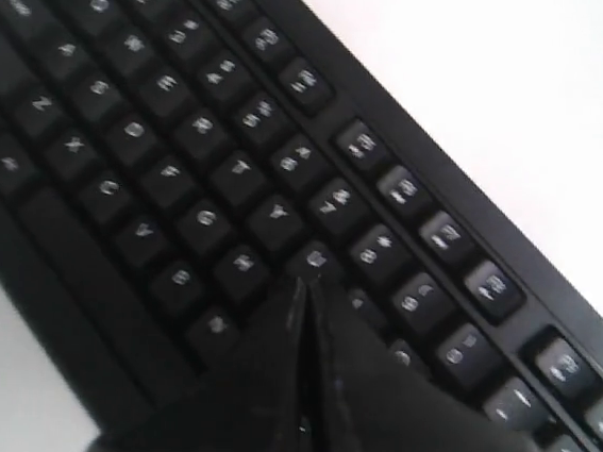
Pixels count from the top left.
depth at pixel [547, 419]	157mm
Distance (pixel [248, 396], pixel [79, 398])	134mm
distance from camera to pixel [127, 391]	174mm
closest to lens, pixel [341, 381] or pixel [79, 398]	pixel [341, 381]
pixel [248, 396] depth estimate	69mm
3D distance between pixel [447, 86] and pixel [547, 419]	115mm
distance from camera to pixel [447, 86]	194mm
